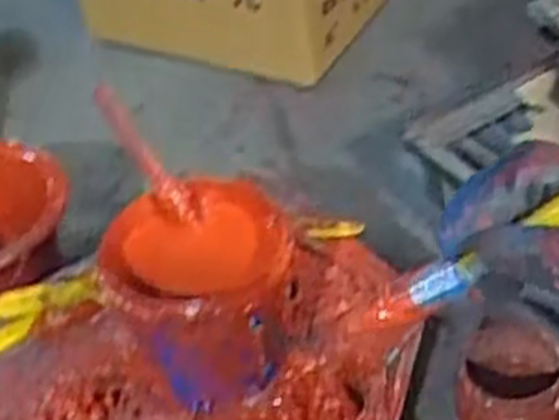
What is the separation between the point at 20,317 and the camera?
2.965 feet

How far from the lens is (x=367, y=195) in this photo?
1.183 metres

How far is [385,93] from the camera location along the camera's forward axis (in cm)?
143.8

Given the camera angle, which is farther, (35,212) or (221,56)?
(221,56)

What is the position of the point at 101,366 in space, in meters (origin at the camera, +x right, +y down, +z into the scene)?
(-0.152, 0.134, 0.885)

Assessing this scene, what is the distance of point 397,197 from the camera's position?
1184mm

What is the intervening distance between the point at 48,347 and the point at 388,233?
0.446 meters

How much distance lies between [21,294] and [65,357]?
6.8 cm

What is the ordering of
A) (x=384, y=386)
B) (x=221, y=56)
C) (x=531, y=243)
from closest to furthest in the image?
1. (x=531, y=243)
2. (x=384, y=386)
3. (x=221, y=56)

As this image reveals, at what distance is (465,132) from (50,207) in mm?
501

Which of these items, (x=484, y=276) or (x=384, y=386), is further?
(x=384, y=386)

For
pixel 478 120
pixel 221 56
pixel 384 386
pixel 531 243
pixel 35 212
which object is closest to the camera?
pixel 531 243

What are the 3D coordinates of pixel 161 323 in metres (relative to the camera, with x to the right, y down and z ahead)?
(-0.089, 0.085, 0.776)

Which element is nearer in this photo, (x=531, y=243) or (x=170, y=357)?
(x=531, y=243)

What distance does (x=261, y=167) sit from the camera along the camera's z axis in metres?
1.363

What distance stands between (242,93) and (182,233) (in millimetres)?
536

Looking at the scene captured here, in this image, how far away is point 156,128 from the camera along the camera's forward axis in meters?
1.326

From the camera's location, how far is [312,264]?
95.1 cm

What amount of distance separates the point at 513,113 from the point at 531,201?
850 mm

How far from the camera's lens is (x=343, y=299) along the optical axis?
92.5cm

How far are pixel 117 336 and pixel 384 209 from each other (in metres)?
0.401

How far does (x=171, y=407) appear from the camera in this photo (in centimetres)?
84.3

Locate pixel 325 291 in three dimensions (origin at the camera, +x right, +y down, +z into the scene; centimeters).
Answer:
(4.2, 7.4, 92.8)
